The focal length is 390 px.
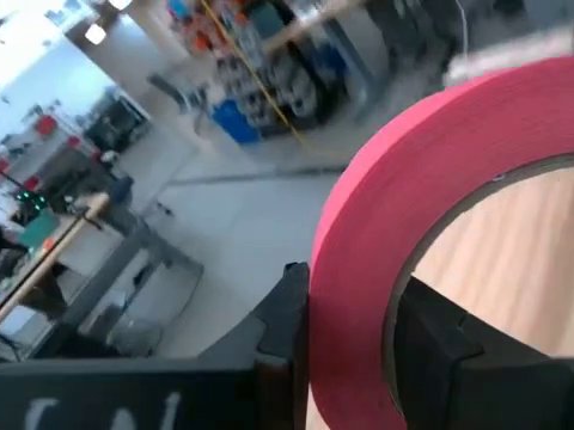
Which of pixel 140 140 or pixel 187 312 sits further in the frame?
pixel 140 140

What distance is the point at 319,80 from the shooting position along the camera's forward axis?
3159 millimetres

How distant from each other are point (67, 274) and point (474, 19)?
130.30 inches

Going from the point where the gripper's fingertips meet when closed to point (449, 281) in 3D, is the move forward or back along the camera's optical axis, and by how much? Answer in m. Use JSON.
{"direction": "forward", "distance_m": 0.356}

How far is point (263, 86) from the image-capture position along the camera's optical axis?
3.054 m

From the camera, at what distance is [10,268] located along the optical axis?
8.677 feet

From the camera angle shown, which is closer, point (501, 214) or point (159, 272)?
point (501, 214)

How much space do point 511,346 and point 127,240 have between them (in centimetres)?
276.2

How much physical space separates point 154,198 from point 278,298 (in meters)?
4.627

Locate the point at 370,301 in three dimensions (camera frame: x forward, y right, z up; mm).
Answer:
(84, 18, -19)

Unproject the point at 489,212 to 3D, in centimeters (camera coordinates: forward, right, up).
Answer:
(49.0, 26.6, 0.4)

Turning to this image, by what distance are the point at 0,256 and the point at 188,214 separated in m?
1.505

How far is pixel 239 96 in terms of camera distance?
3477 millimetres

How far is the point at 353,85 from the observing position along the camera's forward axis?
3.233 metres

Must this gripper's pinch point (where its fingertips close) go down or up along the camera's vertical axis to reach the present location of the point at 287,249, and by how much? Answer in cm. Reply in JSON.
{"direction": "down", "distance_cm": 18.7}

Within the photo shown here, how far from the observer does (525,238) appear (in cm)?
43.2

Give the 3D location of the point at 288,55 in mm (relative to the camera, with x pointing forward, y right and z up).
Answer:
(2970, 17, 1219)

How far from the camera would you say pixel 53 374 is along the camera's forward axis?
3.6 cm

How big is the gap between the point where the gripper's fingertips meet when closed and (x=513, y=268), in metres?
0.393

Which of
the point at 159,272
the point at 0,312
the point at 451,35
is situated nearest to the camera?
the point at 0,312

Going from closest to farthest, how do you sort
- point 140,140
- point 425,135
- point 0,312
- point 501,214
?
point 425,135 < point 501,214 < point 0,312 < point 140,140

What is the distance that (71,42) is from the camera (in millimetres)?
4299

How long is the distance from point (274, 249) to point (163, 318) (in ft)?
3.261

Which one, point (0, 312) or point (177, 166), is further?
point (177, 166)

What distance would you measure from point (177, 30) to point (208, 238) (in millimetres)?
1696

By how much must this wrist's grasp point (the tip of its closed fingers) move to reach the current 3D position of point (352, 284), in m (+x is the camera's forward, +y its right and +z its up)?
(-0.025, -0.004, 0.005)

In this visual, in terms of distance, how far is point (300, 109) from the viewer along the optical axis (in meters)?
3.126
